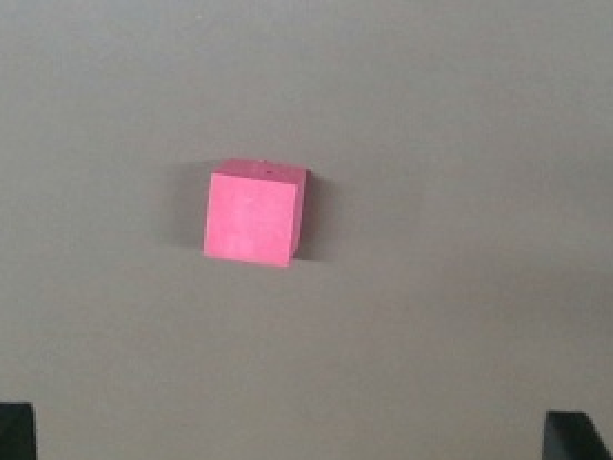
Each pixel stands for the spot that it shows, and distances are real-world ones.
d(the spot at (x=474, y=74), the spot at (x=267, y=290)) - 22.5 cm
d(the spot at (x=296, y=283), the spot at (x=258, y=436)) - 13.0 cm
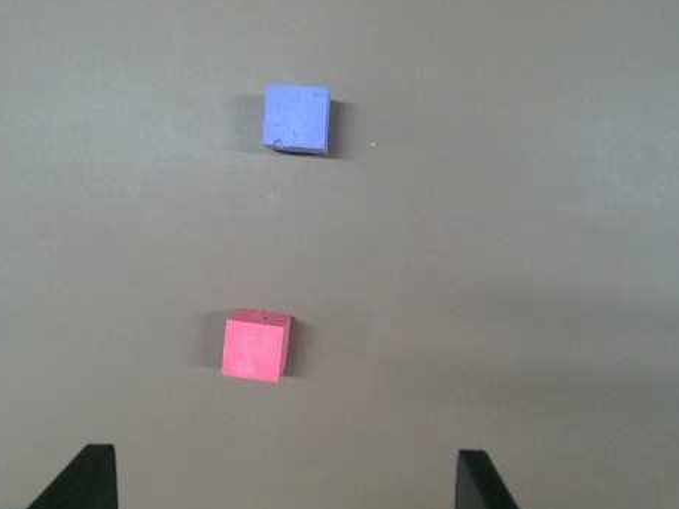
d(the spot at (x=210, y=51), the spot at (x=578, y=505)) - 65.0 cm
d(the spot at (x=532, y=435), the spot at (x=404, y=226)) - 27.5 cm
